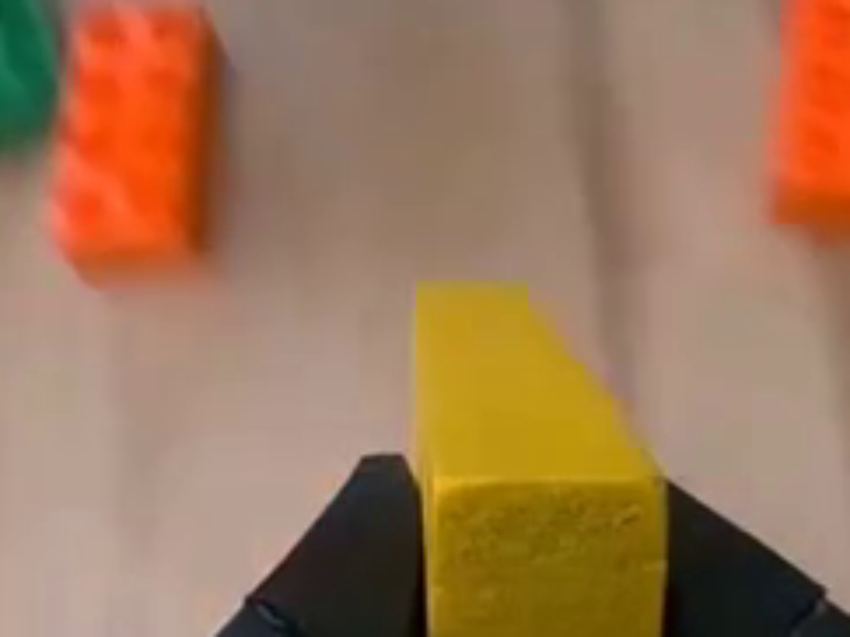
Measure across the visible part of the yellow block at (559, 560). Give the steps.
True size ≈ 1.6 cm
Opposite edges: (425, 560), (666, 560)
Size in the image = 666 - 425 = 241 px
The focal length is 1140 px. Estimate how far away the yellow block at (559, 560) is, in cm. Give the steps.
Depth = focal length * true size / size in the image = 1140 * 1.6 / 241 = 7.6 cm
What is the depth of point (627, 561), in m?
0.074
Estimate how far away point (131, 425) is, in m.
0.260
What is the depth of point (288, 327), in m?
0.263
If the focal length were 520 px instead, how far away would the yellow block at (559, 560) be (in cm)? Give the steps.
Depth = focal length * true size / size in the image = 520 * 1.6 / 241 = 3.5 cm
